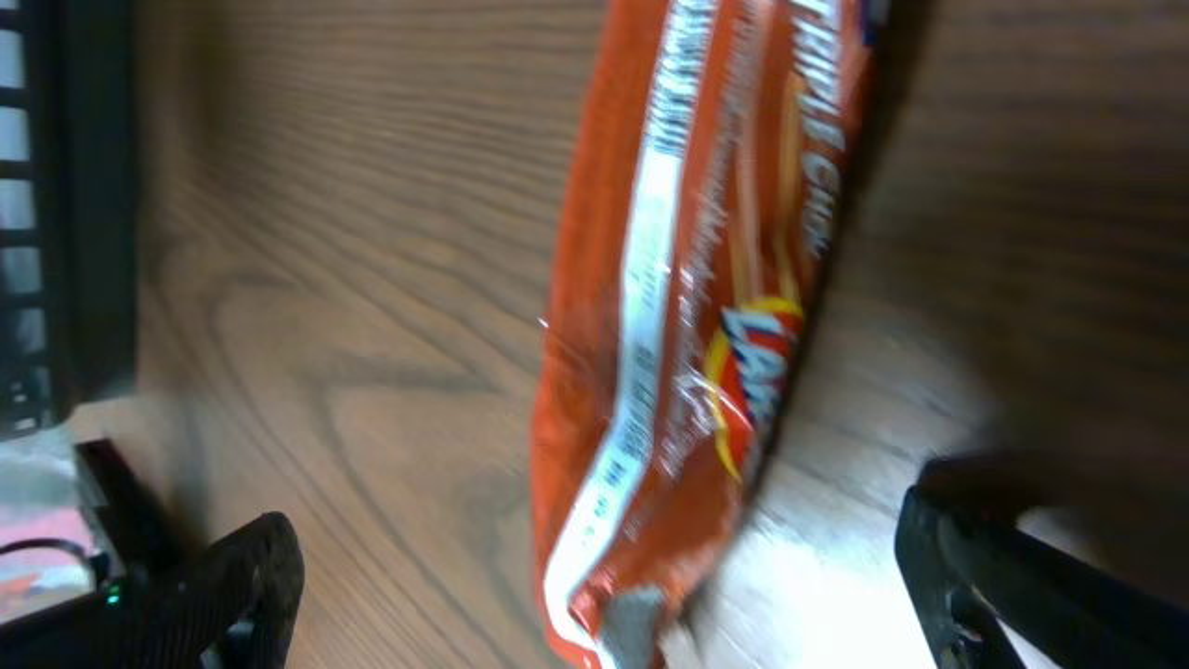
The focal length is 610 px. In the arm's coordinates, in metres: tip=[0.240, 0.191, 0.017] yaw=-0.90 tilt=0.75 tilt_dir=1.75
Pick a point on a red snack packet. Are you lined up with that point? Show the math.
Red snack packet: pixel (729, 90)
Where the gripper would land if lowered vertically: (650, 518)
Error right in the picture: about 0.015 m
Error up in the picture: about 0.071 m
Picture right, in the arm's axes = (cos(yaw), sin(yaw)) = (cos(-0.90), sin(-0.90)) = (0.622, -0.783)
Picture up, in the arm's axes = (-sin(yaw), cos(yaw)) = (0.783, 0.622)
Move = error right * picture right + error up * picture up = 0.015 * (0.622, -0.783) + 0.071 * (0.783, 0.622) = (0.065, 0.032) m
New position = tip + move = (0.240, 0.191) + (0.065, 0.032) = (0.305, 0.223) m
Distance to move = sqrt(0.065^2 + 0.032^2) = 0.072 m
Lined up (within 0.02 m)? 0.072 >= 0.02, so no
